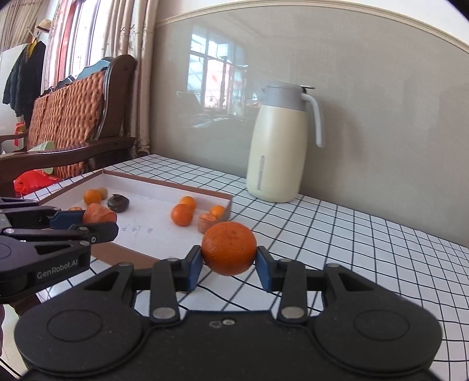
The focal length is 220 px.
The real-world distance between the bright orange @ (91, 196) and the round orange @ (228, 243) is approximately 0.378 metres.
The real width of the round orange @ (228, 243) is roughly 0.035 metres.
Between the bright orange @ (91, 196) and the round orange @ (228, 243), the object deeper in the scene is the bright orange.
